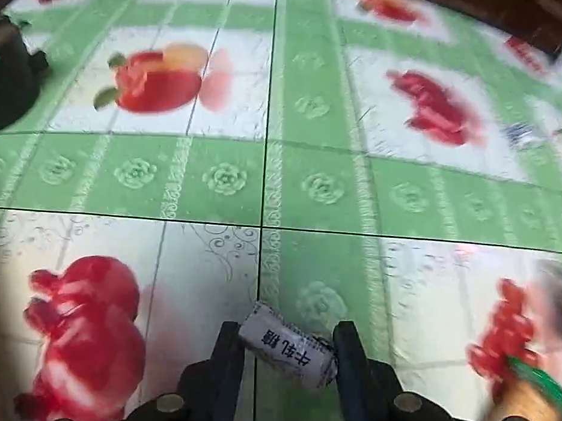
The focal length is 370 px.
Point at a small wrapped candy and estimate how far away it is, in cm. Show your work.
Position in the image: (291, 349)
Edge pixels: (277, 368), (301, 331)
Size in the image = sqrt((301 - 277)^2 + (368 - 331)^2) = 44 px
Real size ≈ 1.5 cm
Depth = focal length * real size / size in the image = 370 * 1.5 / 44 = 12.6 cm
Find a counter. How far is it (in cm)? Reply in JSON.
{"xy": [196, 179], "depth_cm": 18.8}
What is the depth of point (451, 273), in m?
0.184
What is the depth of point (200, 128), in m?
0.207
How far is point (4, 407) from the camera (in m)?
0.112
